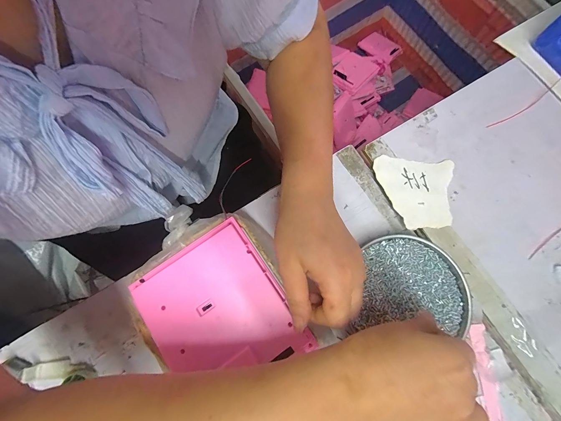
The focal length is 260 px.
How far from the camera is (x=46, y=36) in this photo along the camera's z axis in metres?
0.15

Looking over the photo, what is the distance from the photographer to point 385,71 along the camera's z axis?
1077 millimetres

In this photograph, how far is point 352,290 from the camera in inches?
8.46

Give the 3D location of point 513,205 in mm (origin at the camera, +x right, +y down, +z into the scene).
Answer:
(283, -6, 319)

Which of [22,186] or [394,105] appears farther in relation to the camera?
[394,105]

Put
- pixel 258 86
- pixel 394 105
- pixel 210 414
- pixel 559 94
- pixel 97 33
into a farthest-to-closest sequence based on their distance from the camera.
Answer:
pixel 394 105 → pixel 258 86 → pixel 559 94 → pixel 97 33 → pixel 210 414

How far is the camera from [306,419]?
159 millimetres

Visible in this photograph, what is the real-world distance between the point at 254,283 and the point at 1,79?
22.8 cm

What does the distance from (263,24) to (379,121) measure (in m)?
0.83

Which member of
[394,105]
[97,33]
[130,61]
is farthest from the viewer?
[394,105]

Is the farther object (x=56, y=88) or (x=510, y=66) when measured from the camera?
(x=510, y=66)

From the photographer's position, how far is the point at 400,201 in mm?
315

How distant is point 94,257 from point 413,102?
118.9 cm

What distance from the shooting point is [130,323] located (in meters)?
0.31

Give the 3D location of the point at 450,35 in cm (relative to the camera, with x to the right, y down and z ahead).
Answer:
(60.6, -62.4, 93.6)

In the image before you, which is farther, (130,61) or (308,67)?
(308,67)

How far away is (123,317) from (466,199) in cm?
43.9

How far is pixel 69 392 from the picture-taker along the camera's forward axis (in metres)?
0.16

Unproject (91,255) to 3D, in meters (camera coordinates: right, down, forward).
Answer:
(-0.324, 0.077, 0.449)

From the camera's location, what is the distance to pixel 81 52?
0.572 ft

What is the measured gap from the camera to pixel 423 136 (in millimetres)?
341

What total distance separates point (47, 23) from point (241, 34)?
6.17 inches

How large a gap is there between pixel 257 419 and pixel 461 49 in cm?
122.5
